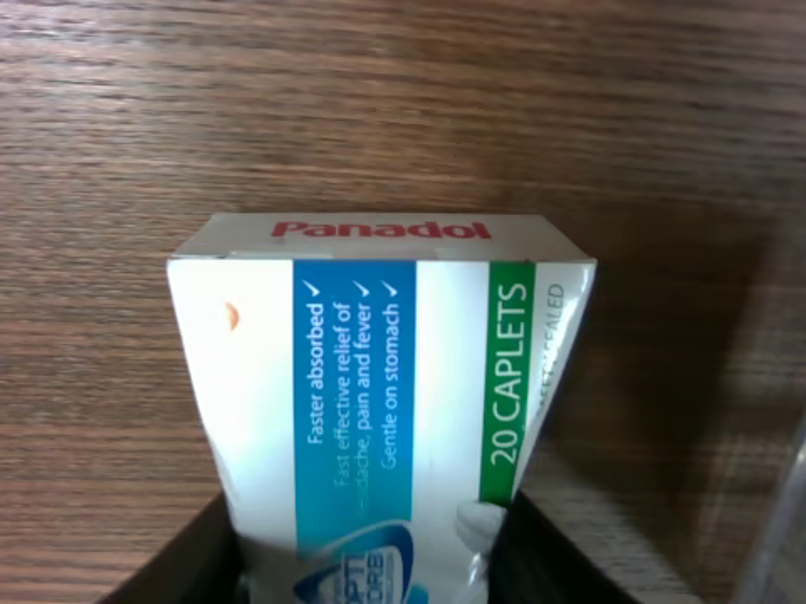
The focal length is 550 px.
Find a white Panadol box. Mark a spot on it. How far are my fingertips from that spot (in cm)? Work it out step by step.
Where the fingertips would meet: at (374, 495), depth ~ 9.5 cm
White Panadol box: at (378, 326), depth ~ 6.3 cm
Forward = object depth - fingertip depth = 6.3 - 9.5 = -3.2 cm
Right of the fingertips ~ 0.1 cm
Down from the fingertips ~ -3.1 cm
Distance = sqrt(forward**2 + right**2 + down**2) = sqrt((-3.2)**2 + 0.1**2 + (-3.1)**2) = 4.5 cm
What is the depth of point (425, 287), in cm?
6.2
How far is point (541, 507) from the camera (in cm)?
11.4
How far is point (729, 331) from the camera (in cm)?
10.1
